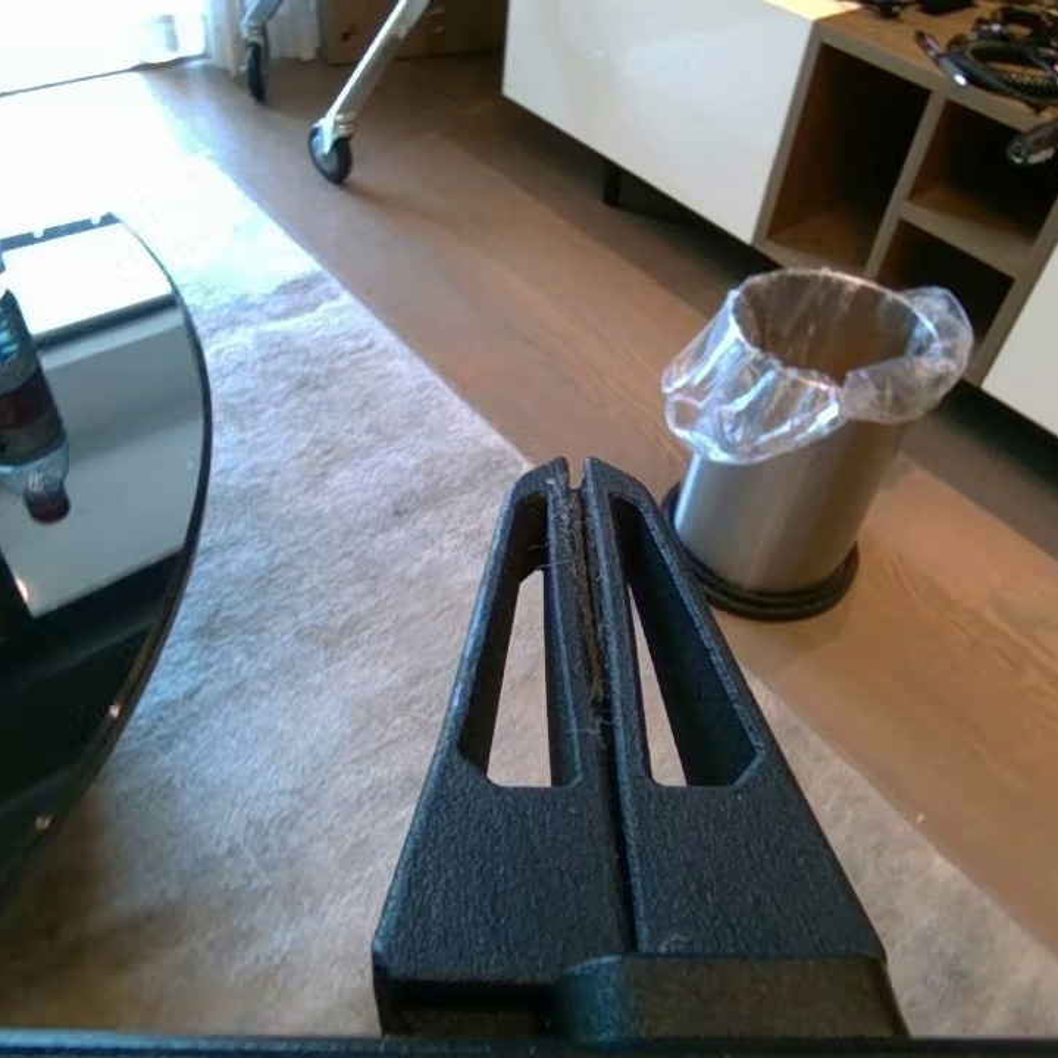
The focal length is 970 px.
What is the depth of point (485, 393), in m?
1.28
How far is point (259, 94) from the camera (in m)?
1.88
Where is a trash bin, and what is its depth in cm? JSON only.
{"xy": [801, 441], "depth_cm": 78.1}
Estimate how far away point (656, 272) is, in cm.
150.8
